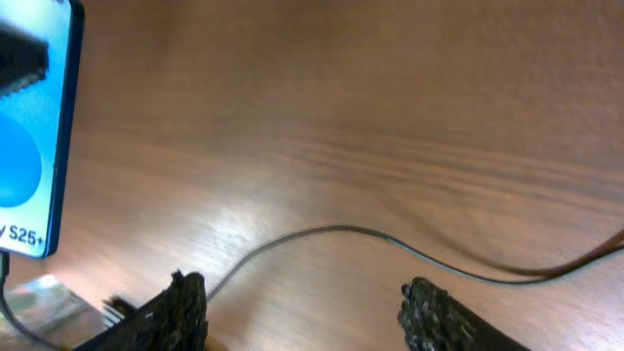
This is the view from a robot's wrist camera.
**Question:** How much do the fingers need to go left or right to get in line with the phone at (42, 23)?
A: left by 14.6 cm
B: right by 14.6 cm
**Answer:** A: left by 14.6 cm

**Question:** Depth of the phone at (42, 23) from the viewer?
A: 8.4 cm
B: 17.1 cm
C: 4.1 cm
D: 34.9 cm
**Answer:** B: 17.1 cm

**Question:** Using the camera on the wrist, should the hand be nudged up or down to point right at the phone at (42, 23)?
A: down
B: up
**Answer:** B: up

